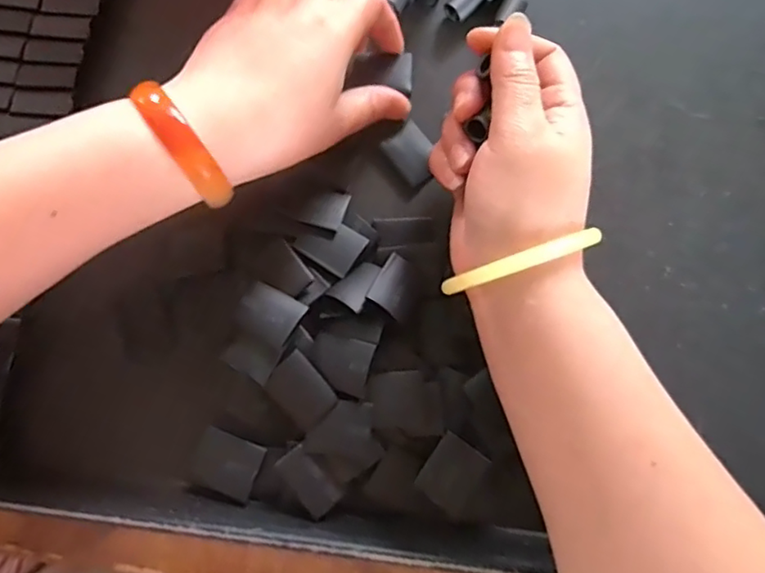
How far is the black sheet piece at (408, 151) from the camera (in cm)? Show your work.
Edges: (392, 134), (430, 179)
True span ≈ 3.3 cm
Span in pixels = √((430 − 392)² + (179 − 134)²) = 59 px
Focal length ≈ 600 px
Distance from the camera = focal length × true span / span in pixels = 600 × 3.3 / 59 = 33.6 cm
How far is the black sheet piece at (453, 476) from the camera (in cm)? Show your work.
Edges: (419, 472), (481, 516)
True span ≈ 3.7 cm
Span in pixels = √((481 − 419)² + (516 − 472)²) = 76 px
Distance from the camera = focal length × true span / span in pixels = 600 × 3.7 / 76 = 29.2 cm
